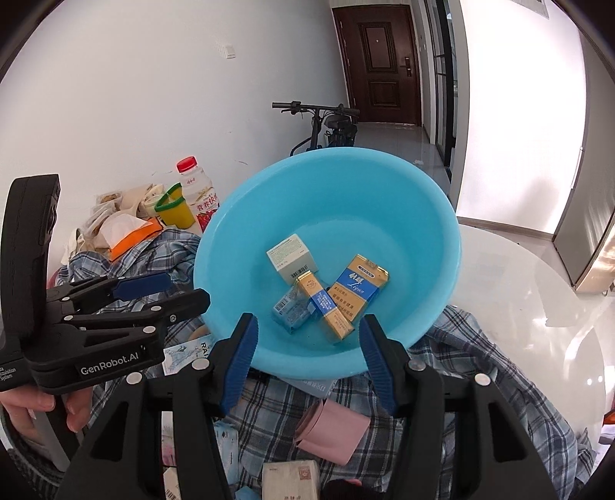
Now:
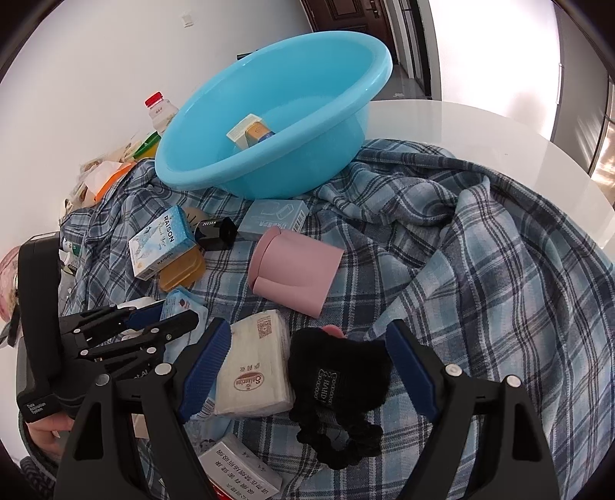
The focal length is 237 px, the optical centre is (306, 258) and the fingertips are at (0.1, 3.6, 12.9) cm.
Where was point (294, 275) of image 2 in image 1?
[332, 440]
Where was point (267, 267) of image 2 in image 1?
[312, 435]
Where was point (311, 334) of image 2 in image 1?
[338, 485]
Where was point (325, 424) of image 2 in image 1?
out of view
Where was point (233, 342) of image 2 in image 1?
[277, 477]
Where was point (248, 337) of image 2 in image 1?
[289, 476]
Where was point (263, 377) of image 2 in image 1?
out of view
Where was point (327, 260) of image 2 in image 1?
[357, 428]
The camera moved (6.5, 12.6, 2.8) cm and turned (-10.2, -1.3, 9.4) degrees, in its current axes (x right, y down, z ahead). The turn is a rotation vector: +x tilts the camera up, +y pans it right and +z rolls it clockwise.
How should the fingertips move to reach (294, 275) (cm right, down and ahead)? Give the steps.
Match in image 1: (332, 440)
Lens distortion: too large to triangulate
Estimated depth ≈ 18.4 cm
Right of the camera = (x − centre x) × depth ÷ focal length = (294 − 306) × 18.4 ÷ 237 = -0.9 cm
Down from the camera = (y − centre y) × depth ÷ focal length = (275 − 258) × 18.4 ÷ 237 = 1.3 cm
Offset = (right, down, depth) − fingertips = (-0.9, 1.3, 18.4) − (0.1, 3.6, 12.9) = (-1.0, -2.3, 5.5) cm
Is that point where the fingertips would close? no
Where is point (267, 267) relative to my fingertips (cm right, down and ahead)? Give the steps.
Match in image 1: (312, 435)
Lens distortion: too large to triangulate
Estimated depth ≈ 18.0 cm
Right of the camera = (x − centre x) × depth ÷ focal length = (267 − 306) × 18.0 ÷ 237 = -3.0 cm
Down from the camera = (y − centre y) × depth ÷ focal length = (267 − 258) × 18.0 ÷ 237 = 0.7 cm
Offset = (right, down, depth) − fingertips = (-3.0, 0.7, 18.0) − (0.1, 3.6, 12.9) = (-3.1, -2.9, 5.1) cm
Is that point where the fingertips would close? no
